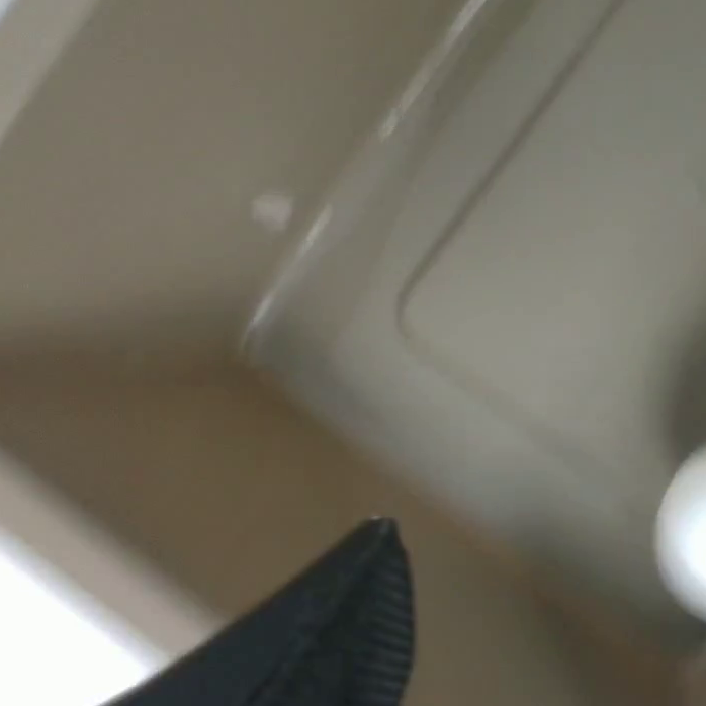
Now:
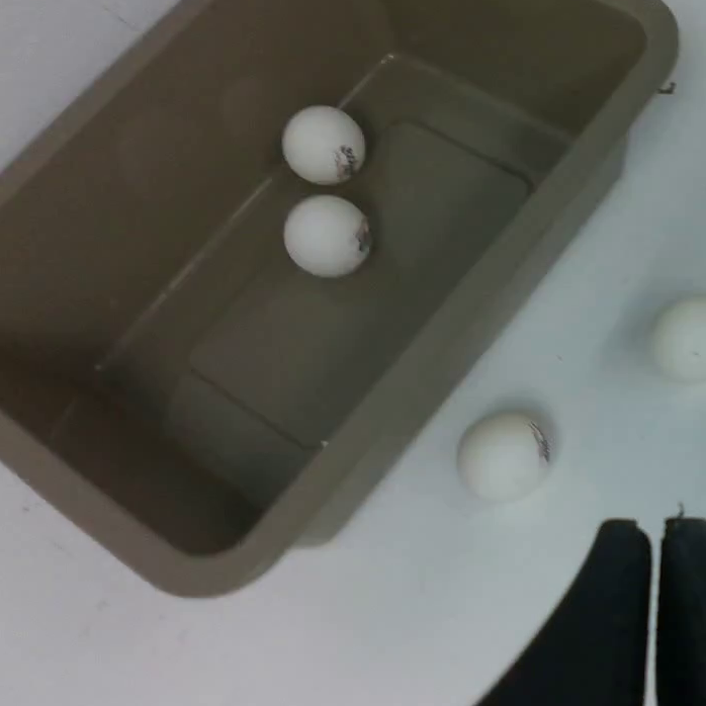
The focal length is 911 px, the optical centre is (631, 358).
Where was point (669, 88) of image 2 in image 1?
out of view
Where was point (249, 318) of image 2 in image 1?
[468, 249]
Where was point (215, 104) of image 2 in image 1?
out of view
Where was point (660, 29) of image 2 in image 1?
out of view
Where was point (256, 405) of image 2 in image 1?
[508, 422]
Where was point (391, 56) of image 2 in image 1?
out of view
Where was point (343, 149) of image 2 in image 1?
out of view
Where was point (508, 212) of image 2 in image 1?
out of view
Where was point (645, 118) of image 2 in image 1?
out of view
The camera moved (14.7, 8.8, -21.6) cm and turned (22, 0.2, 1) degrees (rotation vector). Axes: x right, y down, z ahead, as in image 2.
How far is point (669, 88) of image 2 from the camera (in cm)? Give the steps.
Same point in image 1: out of view, so can't triangulate
Depth by eye ~ 49.7 cm
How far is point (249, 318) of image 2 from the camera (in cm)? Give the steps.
Same point in image 1: (468, 249)
Lens distortion: small
With the camera's turn undone = (468, 249) rotated by (-22, -0.2, -1) degrees = (461, 608)
Shift in y = 608 - 318 = 290 px
Pixels from centre = 608 - 358 = 250 px
Depth = (focal length * move down - pixels from centre * move ahead) / shift = (911 * 8.8 - 250 * (-21.6)) / 290 = (8016.8 - (-5400)) / 290 = 13416.8 / 290 = 46.3 cm
